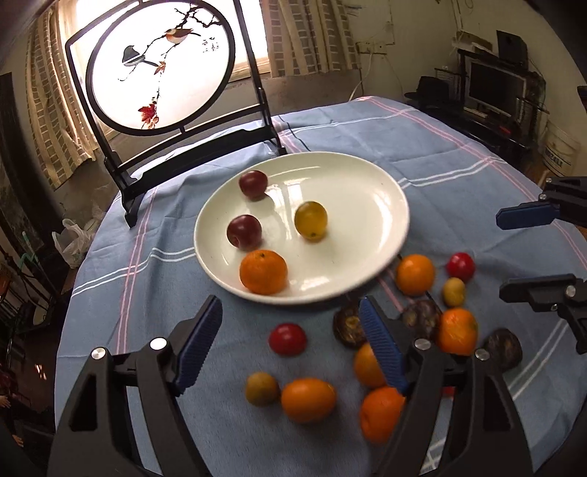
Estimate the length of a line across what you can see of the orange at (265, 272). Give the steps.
Actual span ≈ 4.2 cm
Opposite edges: (239, 272), (287, 272)
Span in pixels = 287 − 239 = 48 px
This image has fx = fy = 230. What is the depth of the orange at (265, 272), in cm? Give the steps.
Distance = focal length × actual span / span in pixels = 230 × 4.2 / 48 = 20.1 cm
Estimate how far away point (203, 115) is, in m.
0.920
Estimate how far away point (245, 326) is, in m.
0.198
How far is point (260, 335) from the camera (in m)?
0.189
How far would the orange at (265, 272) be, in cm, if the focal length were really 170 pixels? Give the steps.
Distance = focal length × actual span / span in pixels = 170 × 4.2 / 48 = 14.9 cm
